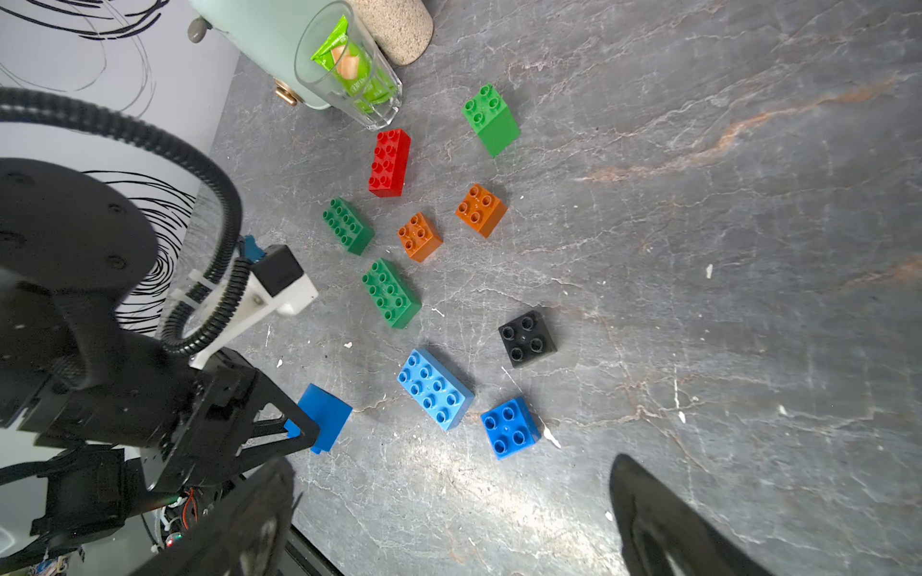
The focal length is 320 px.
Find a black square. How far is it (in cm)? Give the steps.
Location: (527, 337)
Endpoints: (505, 347), (548, 328)
Apparent span = √((548 − 505)² + (347 − 328)²) = 47 px
Real span ≈ 3.5 cm
Depth = focal length × real span ÷ apparent span = 320 × 3.5 ÷ 47 = 23.8 cm
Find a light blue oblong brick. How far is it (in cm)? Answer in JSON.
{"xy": [436, 387], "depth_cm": 27.0}
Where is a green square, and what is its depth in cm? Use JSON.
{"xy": [491, 120], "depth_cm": 26.9}
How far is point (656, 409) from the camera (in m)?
0.212
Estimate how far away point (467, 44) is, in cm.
34.5
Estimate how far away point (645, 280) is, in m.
0.228
